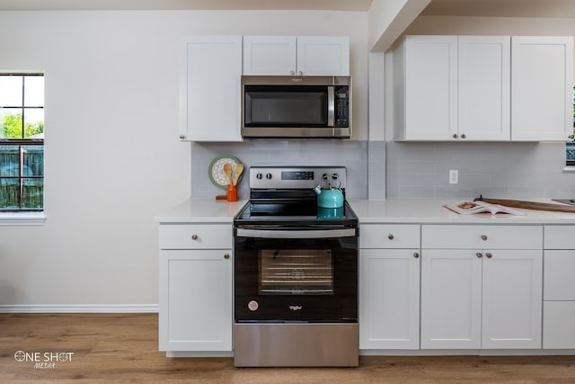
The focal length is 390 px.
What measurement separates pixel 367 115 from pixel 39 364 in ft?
8.61

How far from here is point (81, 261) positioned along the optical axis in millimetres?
2980

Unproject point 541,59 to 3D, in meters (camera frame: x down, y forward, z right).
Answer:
(-0.85, 2.53, 1.64)

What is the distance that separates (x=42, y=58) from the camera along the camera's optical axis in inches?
114

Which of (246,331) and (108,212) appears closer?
(246,331)

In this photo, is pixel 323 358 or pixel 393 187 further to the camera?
pixel 393 187

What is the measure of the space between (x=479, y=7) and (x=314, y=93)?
134cm

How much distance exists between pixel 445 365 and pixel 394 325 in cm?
37

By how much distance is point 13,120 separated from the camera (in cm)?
303

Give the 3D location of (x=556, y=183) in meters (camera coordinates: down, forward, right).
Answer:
(-0.06, 2.90, 1.99)

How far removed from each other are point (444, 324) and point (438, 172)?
3.84 ft

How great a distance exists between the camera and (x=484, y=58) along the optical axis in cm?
254

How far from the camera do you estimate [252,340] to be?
7.03 feet

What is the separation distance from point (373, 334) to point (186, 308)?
105cm

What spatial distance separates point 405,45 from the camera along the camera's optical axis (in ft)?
8.34

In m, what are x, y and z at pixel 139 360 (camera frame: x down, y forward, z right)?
(0.98, 2.28, -0.86)

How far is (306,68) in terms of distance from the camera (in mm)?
2568

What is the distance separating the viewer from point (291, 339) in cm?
214

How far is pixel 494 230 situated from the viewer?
2.17m

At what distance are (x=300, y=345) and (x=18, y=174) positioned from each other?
252 cm

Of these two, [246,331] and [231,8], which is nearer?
[246,331]
